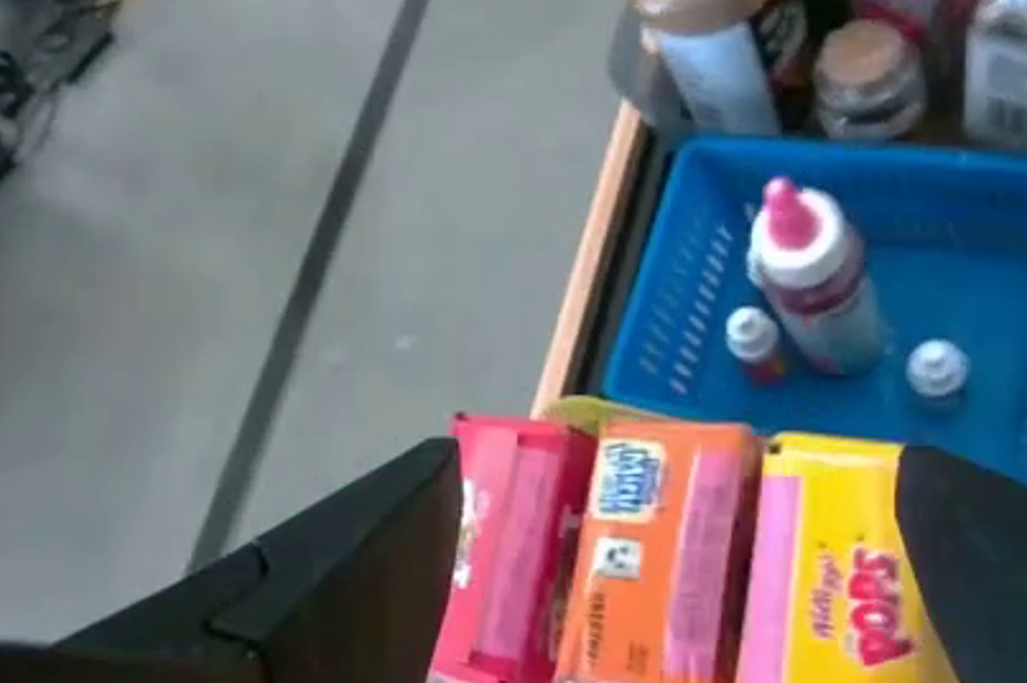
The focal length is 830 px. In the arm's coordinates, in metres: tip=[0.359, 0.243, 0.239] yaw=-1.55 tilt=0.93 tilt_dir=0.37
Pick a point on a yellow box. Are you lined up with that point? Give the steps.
Yellow box: at (834, 640)
Where the gripper would land if lowered straight down: (831, 598)
Gap right in the picture ≈ 0.000 m
Gap up in the picture ≈ -0.009 m
Picture right, in the arm's axes = (cos(yaw), sin(yaw)) = (cos(-1.55), sin(-1.55)) = (0.021, -1.000)
Picture up, in the arm's axes = (-sin(yaw), cos(yaw)) = (1.000, 0.021)
Move = gap right × picture right + gap up × picture up = 0.000 × (0.021, -1.000) + (-0.009) × (1.000, 0.021) = (-0.009, 0.000) m
Target = tip + move = (0.359, 0.243) + (-0.009, 0.000) = (0.350, 0.243) m
Length of the move = √((-0.009)² + 0.000²) = 0.009 m
Lined up (within 0.02 m)? 0.009 < 0.02, so yes
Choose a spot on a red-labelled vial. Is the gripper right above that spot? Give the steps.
Red-labelled vial: at (747, 327)
Where the gripper would land if lowered straight down: (831, 598)
Gap right in the picture ≈ -0.031 m
Gap up in the picture ≈ 0.112 m
Picture right, in the arm's axes = (cos(yaw), sin(yaw)) = (cos(-1.55), sin(-1.55)) = (0.021, -1.000)
Picture up, in the arm's axes = (-sin(yaw), cos(yaw)) = (1.000, 0.021)
Move = gap right × picture right + gap up × picture up = -0.031 × (0.021, -1.000) + 0.112 × (1.000, 0.021) = (0.111, 0.033) m
Target = tip + move = (0.359, 0.243) + (0.111, 0.033) = (0.470, 0.276) m
Length of the move = √(0.111² + 0.033²) = 0.116 m
Lined up (within 0.02 m)? 0.116 ≥ 0.02, so no
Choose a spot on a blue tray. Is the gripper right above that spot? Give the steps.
Blue tray: at (982, 222)
Where the gripper would land if lowered straight down: (831, 598)
Gap right in the picture ≈ 0.056 m
Gap up in the picture ≈ 0.147 m
Picture right, in the arm's axes = (cos(yaw), sin(yaw)) = (cos(-1.55), sin(-1.55)) = (0.021, -1.000)
Picture up, in the arm's axes = (-sin(yaw), cos(yaw)) = (1.000, 0.021)
Move = gap right × picture right + gap up × picture up = 0.056 × (0.021, -1.000) + 0.147 × (1.000, 0.021) = (0.148, -0.053) m
Target = tip + move = (0.359, 0.243) + (0.148, -0.053) = (0.507, 0.190) m
Length of the move = √(0.148² + (-0.053)²) = 0.157 m
Lined up (within 0.02 m)? 0.157 ≥ 0.02, so no
